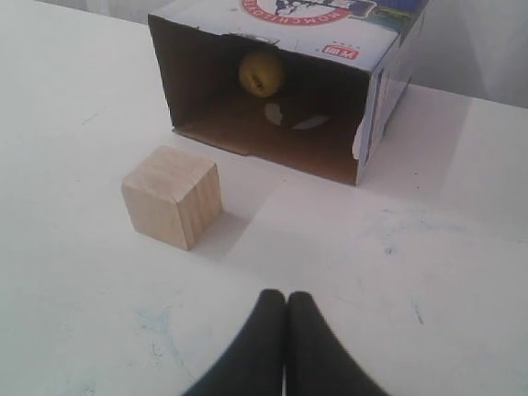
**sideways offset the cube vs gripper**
9.3 centimeters to the left, more or less.

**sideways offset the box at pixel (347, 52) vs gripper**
6.0 centimeters to the right, more or less.

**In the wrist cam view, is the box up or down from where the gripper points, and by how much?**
Approximately 5.4 centimeters up.

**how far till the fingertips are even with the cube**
Approximately 26.1 centimeters.

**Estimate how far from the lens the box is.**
Somewhere near 41.2 centimeters.

